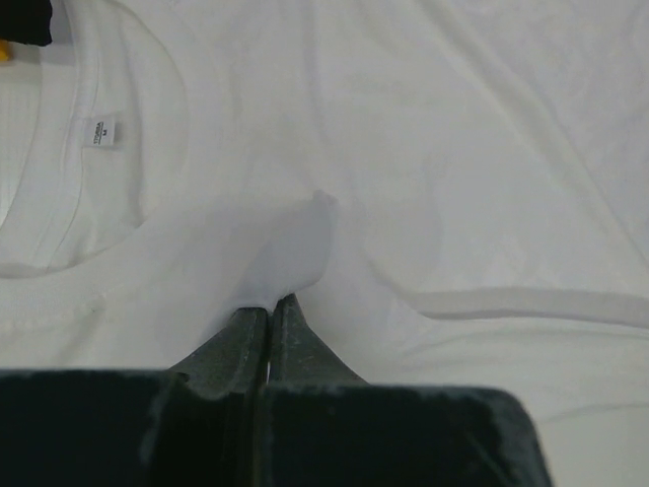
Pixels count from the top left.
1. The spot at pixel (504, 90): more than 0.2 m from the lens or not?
Yes
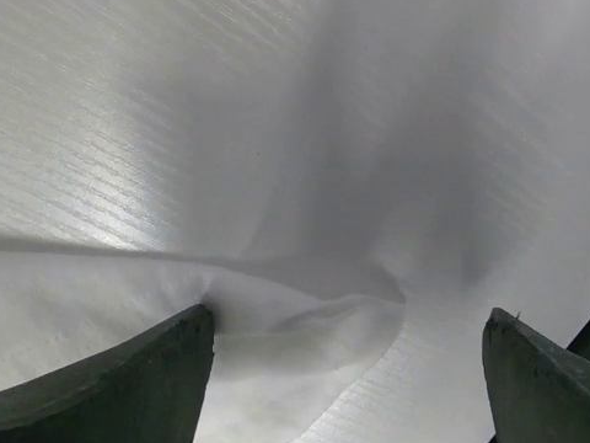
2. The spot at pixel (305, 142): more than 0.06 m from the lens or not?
Yes
